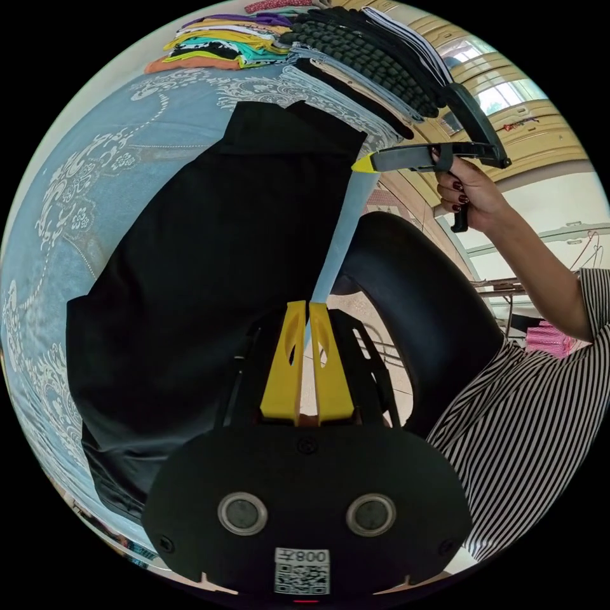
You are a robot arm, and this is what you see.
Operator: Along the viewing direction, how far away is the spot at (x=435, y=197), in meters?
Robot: 1.151 meters.
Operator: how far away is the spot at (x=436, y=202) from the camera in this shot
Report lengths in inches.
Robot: 47.0 inches.
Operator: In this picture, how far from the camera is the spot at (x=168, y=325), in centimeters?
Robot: 15.8 centimeters.
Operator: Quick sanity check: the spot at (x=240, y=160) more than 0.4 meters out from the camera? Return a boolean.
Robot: False
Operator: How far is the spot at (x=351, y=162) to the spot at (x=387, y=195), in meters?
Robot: 1.092 meters.
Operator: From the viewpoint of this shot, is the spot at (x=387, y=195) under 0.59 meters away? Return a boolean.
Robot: False
